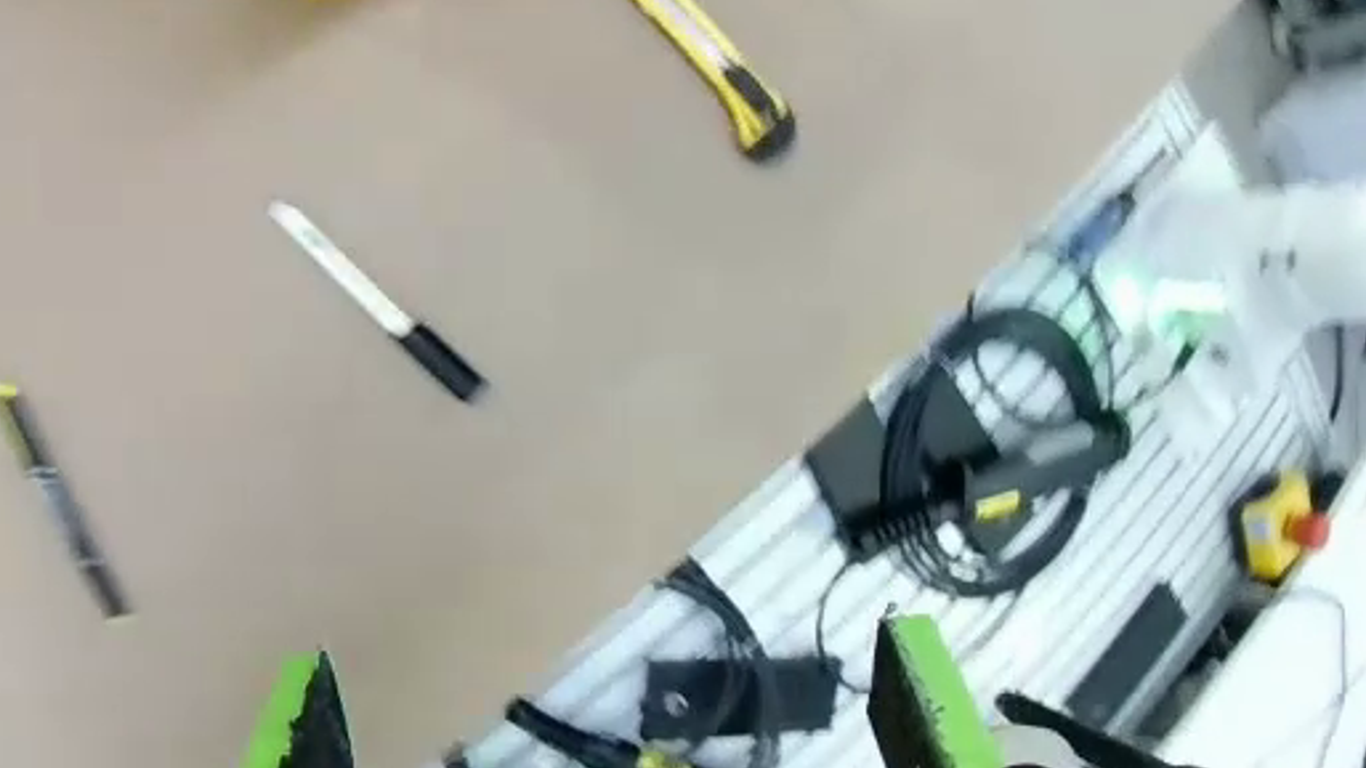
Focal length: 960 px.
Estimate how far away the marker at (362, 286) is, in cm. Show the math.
True span ≈ 13.9 cm
Opposite edges: (273, 202), (477, 395)
Span in pixels = √((477 − 273)² + (395 − 202)²) = 281 px
Depth = focal length × true span / span in pixels = 960 × 13.9 / 281 = 47.5 cm
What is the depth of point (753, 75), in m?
0.492
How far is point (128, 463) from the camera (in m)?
0.446
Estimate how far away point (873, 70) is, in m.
0.521
